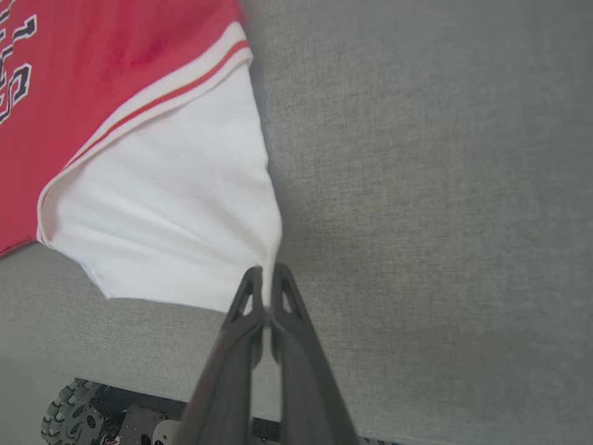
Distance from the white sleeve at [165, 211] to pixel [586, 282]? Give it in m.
The 3D distance between pixel [586, 282] and the white sleeve at [165, 211] comes to 0.160 metres.
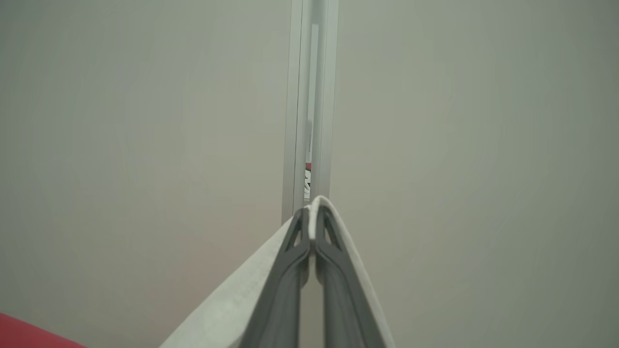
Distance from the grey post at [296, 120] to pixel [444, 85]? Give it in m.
The 3D distance between pixel [444, 85] and the grey post at [296, 120] comes to 0.237 metres.
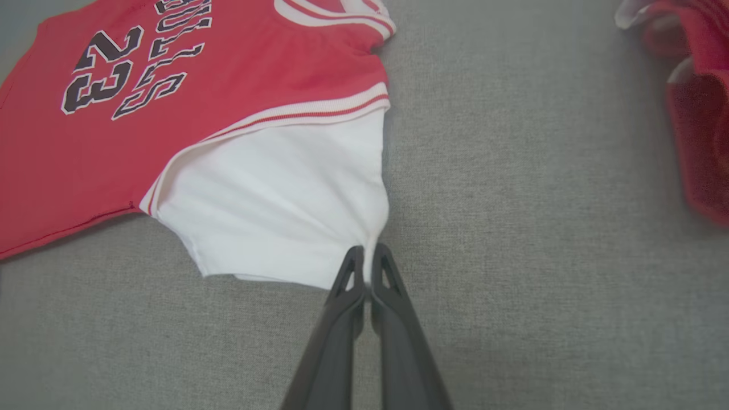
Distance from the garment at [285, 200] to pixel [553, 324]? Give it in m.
The 3D distance between pixel [553, 324] and the garment at [285, 200] comes to 0.138 metres.
